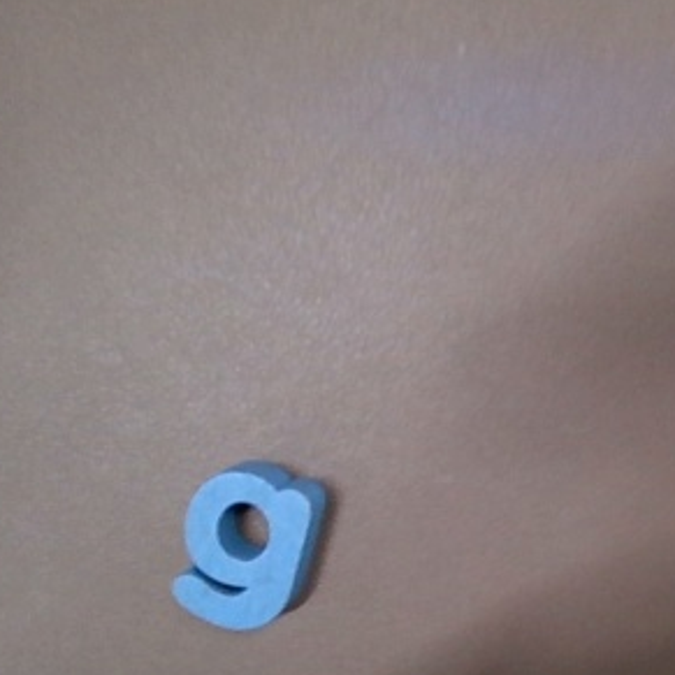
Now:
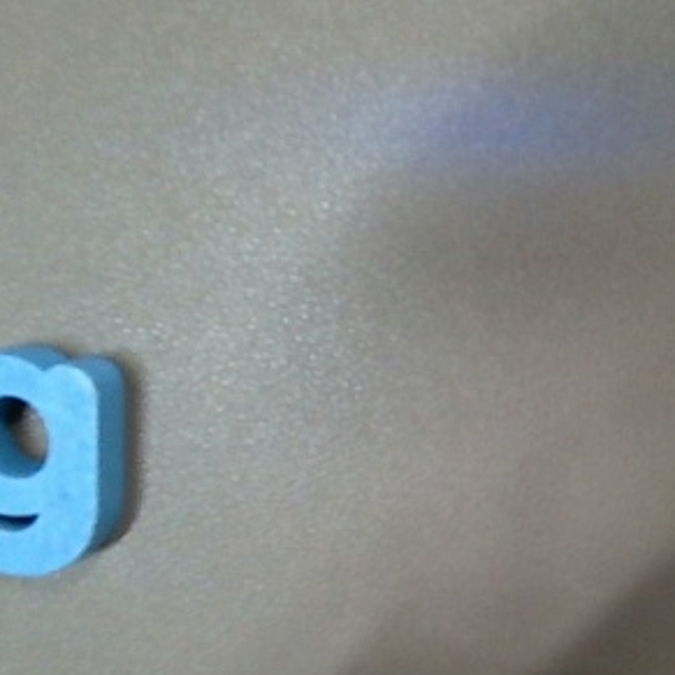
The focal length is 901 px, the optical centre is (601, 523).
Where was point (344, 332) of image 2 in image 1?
[492, 500]
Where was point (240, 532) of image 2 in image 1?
[384, 623]
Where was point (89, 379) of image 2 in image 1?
[307, 501]
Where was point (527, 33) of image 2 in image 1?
[668, 324]
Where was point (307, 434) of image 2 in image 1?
[449, 565]
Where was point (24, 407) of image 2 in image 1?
[257, 512]
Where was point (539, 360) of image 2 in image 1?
[629, 546]
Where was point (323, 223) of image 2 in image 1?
[494, 423]
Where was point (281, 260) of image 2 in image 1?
[459, 442]
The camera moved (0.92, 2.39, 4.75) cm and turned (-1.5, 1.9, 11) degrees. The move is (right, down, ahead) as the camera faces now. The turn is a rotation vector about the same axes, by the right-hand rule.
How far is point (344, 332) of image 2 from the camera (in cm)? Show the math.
In image 1: (492, 500)
Lens distortion: small
Without the rotation = (492, 500) rotated by (1.5, -1.9, -11) degrees = (457, 501)
Disparity in y = 501 - 332 = 169 px
Pixels from centre = 501 - 523 = -22 px
Depth = (focal length * move down - pixels from centre * move ahead) / disparity = (901 * 2.39 - (-22) * 4.75) / 169 = (2153.39 - (-104.5)) / 169 = 2257.89 / 169 = 13.4 cm
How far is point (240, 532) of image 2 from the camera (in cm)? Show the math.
In image 1: (384, 623)
Lens distortion: small
Without the rotation = (384, 623) rotated by (1.5, -1.9, -11) degrees = (374, 643)
Disparity in x = 374 - 240 = 134 px
Pixels from centre = 374 - 601 = -227 px
Depth = (focal length * move right - pixels from centre * move ahead) / disparity = (901 * 0.92 - (-227) * 4.75) / 134 = (828.92 - (-1078.25)) / 134 = 1907.17 / 134 = 14.2 cm
